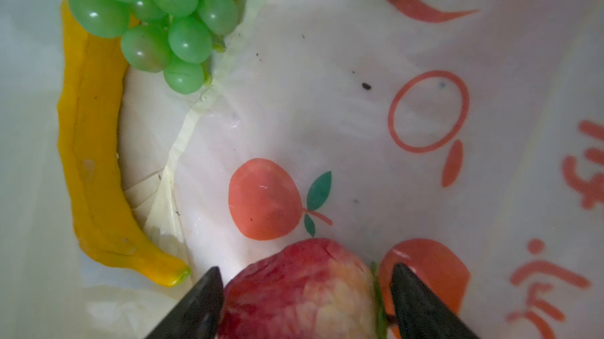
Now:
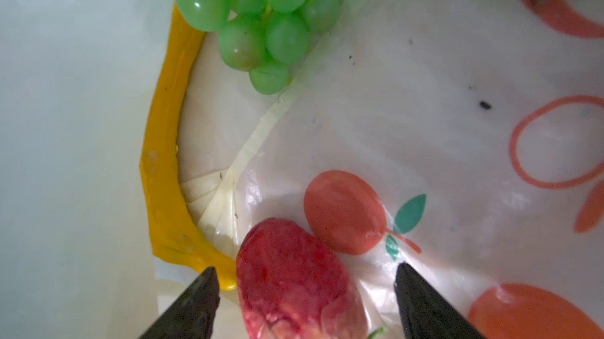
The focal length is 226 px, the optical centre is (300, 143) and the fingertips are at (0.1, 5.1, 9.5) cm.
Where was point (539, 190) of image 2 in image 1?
[413, 155]
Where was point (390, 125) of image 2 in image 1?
[295, 112]
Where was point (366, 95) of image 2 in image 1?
[273, 88]
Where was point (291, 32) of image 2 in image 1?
[190, 34]
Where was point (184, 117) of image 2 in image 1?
[122, 125]
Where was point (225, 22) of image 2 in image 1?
[125, 28]
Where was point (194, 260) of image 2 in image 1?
[136, 261]
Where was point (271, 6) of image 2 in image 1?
[168, 12]
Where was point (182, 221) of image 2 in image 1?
[125, 226]
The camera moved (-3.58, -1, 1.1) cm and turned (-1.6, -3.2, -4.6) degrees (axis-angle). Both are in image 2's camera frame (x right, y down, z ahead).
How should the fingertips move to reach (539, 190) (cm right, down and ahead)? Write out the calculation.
Same point in image 1: (413, 155)
Lens distortion: small
With the camera's turn undone = (413, 155) rotated by (1.6, 3.2, 4.6) degrees = (428, 159)
Shift in x = 428 - 539 = -111 px
Pixels from centre = 428 - 300 = 128 px
Depth = (focal length * move right - pixels from centre * move ahead) / shift = (226 * (-3.58) - 128 * 1.1) / (-111) = (-809.08 - 140.8) / (-111) = -949.88 / (-111) = 8.6 cm
Right of the camera = (x - centre x) * depth / focal length = (539 - 300) * 8.6 / 226 = 9.1 cm
Down from the camera = (y - centre y) * depth / focal length = (190 - 143) * 8.6 / 226 = 1.8 cm
From the fingertips = (right, down, depth) - fingertips = (9.1, 1.8, 8.6) - (0.1, 5.1, 9.5) = (9.0, -3.3, -0.9) cm
Between the fingers? no
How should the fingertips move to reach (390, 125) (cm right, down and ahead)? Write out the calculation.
Same point in image 1: (295, 112)
Lens distortion: small
With the camera's turn undone = (295, 112) rotated by (1.6, 3.2, 4.6) degrees = (310, 106)
Shift in x = 310 - 390 = -80 px
Pixels from centre = 310 - 300 = 10 px
Depth = (focal length * move right - pixels from centre * move ahead) / shift = (226 * (-3.58) - 10 * 1.1) / (-80) = (-809.08 - 11) / (-80) = -820.08 / (-80) = 10.3 cm
Right of the camera = (x - centre x) * depth / focal length = (390 - 300) * 10.3 / 226 = 4.1 cm
Down from the camera = (y - centre y) * depth / focal length = (125 - 143) * 10.3 / 226 = -0.8 cm
From the fingertips = (right, down, depth) - fingertips = (4.1, -0.8, 10.3) - (0.1, 5.1, 9.5) = (4.0, -5.9, 0.8) cm
Between the fingers? no
